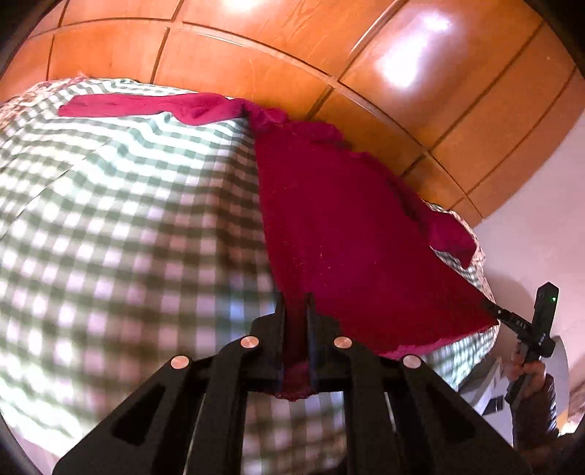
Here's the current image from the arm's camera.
From the camera's viewpoint, the closer of the spot at pixel column 115, row 256 and the spot at pixel column 313, row 348 is the spot at pixel column 313, row 348.
A string stretched from the spot at pixel column 280, row 426 to the spot at pixel column 313, row 348 would measure 4.9 inches.
Given the spot at pixel column 254, row 116 and the spot at pixel column 280, row 426, the farther one from the lens is the spot at pixel column 254, row 116.
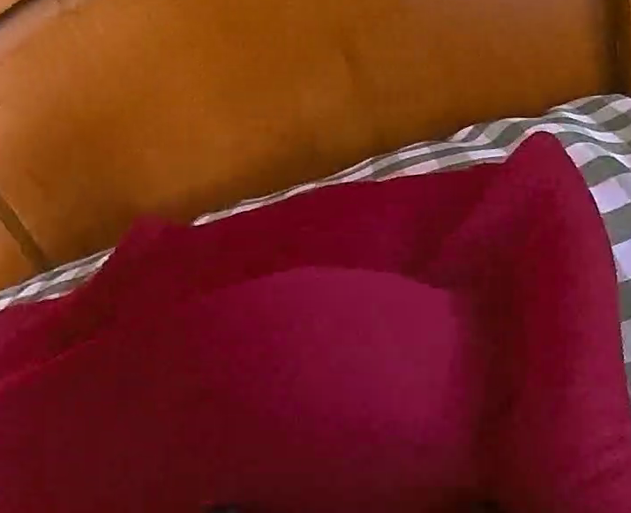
From the camera's viewpoint, the closer of the spot at pixel column 103, row 142 and the spot at pixel column 91, row 444 is the spot at pixel column 91, row 444.
A string stretched from the spot at pixel column 129, row 128 to the spot at pixel column 91, row 444 would measure 8.4 inches.
Given the spot at pixel column 335, row 338 and the spot at pixel column 310, row 149, the farther one from the lens is the spot at pixel column 310, row 149.
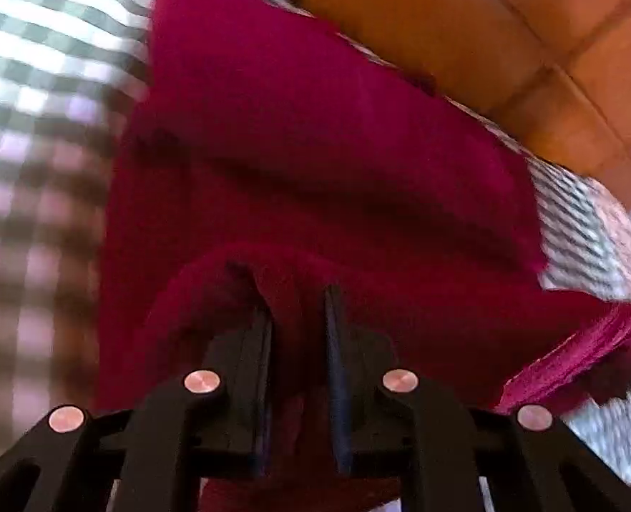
From the camera's viewpoint, the closer of the spot at pixel column 299, row 225 and the spot at pixel column 60, row 154 is the spot at pixel column 60, row 154.
A string stretched from the spot at pixel column 307, row 230 to the spot at pixel column 446, row 9 would measure 15.6 inches.
Given the spot at pixel column 202, row 36 and the spot at pixel column 447, row 451, the farther one from the lens is the spot at pixel column 202, row 36.
